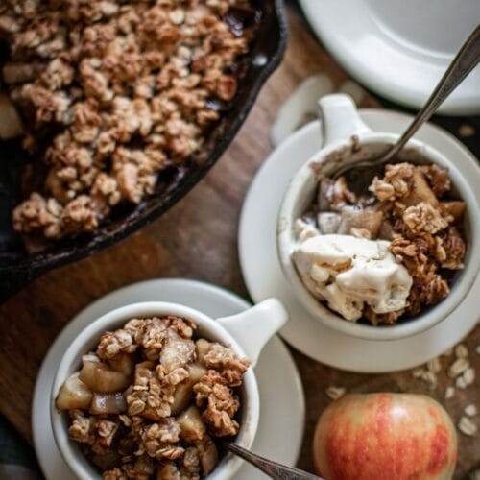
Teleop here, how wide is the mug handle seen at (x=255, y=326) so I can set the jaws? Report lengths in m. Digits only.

0.019

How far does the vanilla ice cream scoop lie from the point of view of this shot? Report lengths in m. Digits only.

0.703

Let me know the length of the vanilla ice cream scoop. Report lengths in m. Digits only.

0.061

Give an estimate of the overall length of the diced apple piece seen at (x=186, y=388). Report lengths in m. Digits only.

0.028

